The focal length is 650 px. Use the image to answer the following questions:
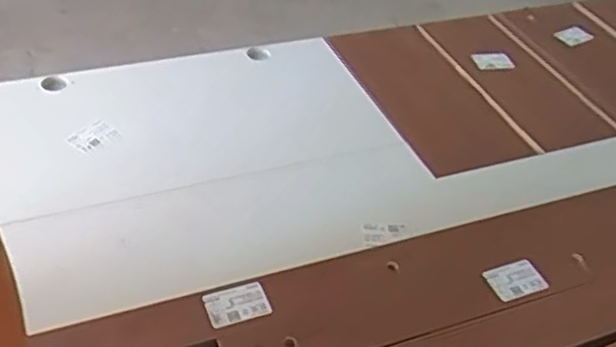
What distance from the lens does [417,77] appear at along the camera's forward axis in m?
1.075

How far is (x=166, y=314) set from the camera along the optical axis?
62.6 centimetres

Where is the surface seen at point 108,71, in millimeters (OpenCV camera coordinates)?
(-289, -147, 945)

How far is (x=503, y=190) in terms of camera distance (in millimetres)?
818

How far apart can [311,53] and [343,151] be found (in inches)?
7.62

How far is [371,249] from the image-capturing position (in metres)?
0.729

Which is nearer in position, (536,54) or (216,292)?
(216,292)

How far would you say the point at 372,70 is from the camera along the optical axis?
113.8 cm

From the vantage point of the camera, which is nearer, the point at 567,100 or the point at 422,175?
the point at 422,175

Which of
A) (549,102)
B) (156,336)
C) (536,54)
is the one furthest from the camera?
(536,54)

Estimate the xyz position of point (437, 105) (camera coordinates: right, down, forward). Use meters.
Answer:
(0.201, -0.105, 1.028)

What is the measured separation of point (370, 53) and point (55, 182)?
56.6cm

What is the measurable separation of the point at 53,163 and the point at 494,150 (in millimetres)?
639

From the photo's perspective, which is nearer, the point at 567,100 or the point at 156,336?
the point at 156,336

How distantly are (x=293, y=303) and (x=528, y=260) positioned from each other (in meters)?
0.275

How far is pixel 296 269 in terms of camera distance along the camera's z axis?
2.247ft

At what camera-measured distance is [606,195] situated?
84.2cm

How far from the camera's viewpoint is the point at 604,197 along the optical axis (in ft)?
2.750

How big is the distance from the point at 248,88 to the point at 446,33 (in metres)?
0.356

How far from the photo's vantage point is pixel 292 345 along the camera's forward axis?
0.610 m

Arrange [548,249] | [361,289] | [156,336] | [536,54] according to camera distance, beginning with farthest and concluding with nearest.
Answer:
[536,54] > [548,249] > [361,289] > [156,336]

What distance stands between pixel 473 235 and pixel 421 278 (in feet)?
0.335

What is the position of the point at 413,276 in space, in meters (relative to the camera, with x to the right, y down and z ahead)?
(0.112, 0.111, 0.697)
